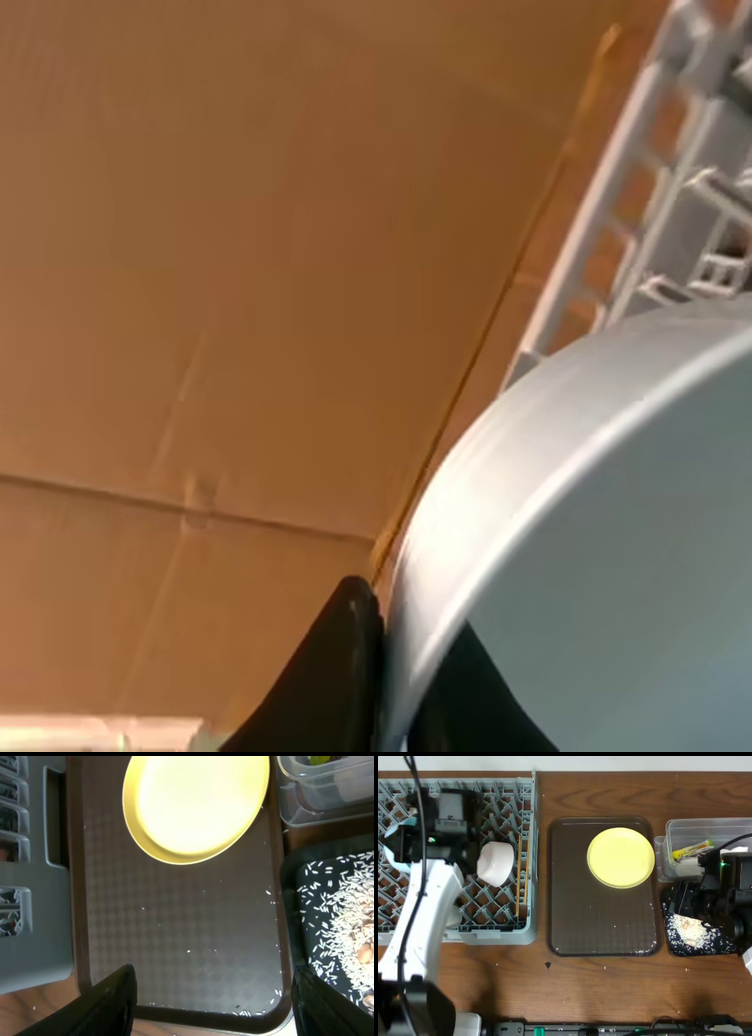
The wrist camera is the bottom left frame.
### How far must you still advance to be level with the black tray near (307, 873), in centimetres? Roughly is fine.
Approx. 16 centimetres.

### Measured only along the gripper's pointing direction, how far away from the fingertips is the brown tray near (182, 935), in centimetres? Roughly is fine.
18 centimetres.

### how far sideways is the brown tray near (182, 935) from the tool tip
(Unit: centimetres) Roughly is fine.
That's 4 centimetres left.

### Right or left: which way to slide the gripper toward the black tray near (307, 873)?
The black tray near (307, 873)? right.

